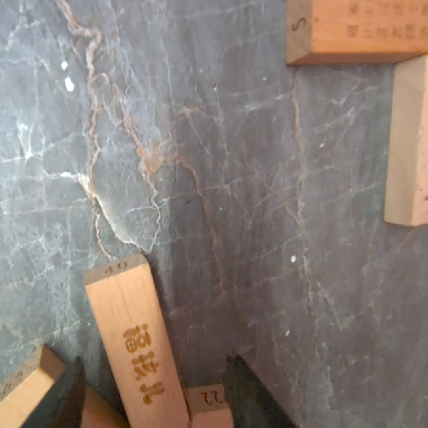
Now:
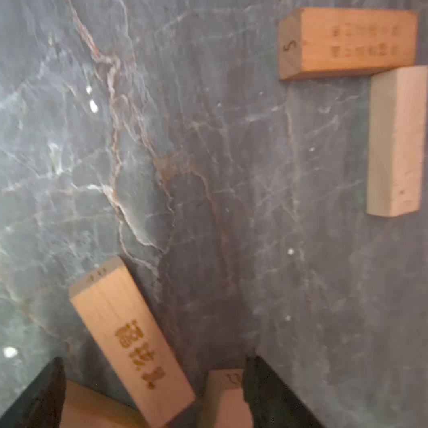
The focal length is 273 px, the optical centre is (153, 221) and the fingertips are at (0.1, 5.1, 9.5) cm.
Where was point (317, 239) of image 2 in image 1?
[325, 247]
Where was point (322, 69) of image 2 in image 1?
[336, 51]
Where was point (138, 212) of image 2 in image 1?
[117, 205]
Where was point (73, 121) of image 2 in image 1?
[45, 100]
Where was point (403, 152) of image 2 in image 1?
out of view
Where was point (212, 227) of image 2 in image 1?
[203, 226]
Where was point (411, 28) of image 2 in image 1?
out of view
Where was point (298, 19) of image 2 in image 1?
out of view
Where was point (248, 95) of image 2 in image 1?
[249, 80]
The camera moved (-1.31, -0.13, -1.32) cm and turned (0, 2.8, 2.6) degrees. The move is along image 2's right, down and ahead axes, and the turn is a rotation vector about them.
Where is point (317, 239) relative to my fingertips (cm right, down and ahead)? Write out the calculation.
Same point in image 1: (325, 247)
Lens distortion: small
Without the rotation = (325, 247) rotated by (0, -2.8, -2.6) degrees = (308, 239)
Shift in x = 308 − 317 = -9 px, too small to triangulate
Estimated depth ≈ 16.0 cm
Right of the camera = (x − centre x) × depth / focal length = (317 − 153) × 16.0 / 273 = 9.6 cm
Down from the camera = (y − centre y) × depth / focal length = (239 − 221) × 16.0 / 273 = 1.1 cm
Offset = (right, down, depth) − fingertips = (9.6, 1.1, 16.0) − (0.1, 5.1, 9.5) = (9.5, -4.0, 6.5) cm
Between the fingers? no
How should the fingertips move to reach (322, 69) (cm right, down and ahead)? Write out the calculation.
Same point in image 1: (336, 51)
Lens distortion: small
Without the rotation = (336, 51) rotated by (0, -2.8, -2.6) degrees = (310, 49)
Shift in y = 49 − 69 = -20 px
Pixels from centre = 49 − 221 = -172 px
Depth = (focal length × move down − pixels from centre × move ahead) / shift = (273 × (-0.13) − (-172) × (-1.32)) / (-20) = (-35.49 − 227.04) / (-20) = -262.53 / (-20) = 13.1 cm
Right of the camera ≈ 8.2 cm
Down from the camera ≈ -6.8 cm
Offset = (right, down, depth) − fingertips = (8.2, -6.8, 13.1) − (0.1, 5.1, 9.5) = (8.1, -11.9, 3.6) cm
Between the fingers? no
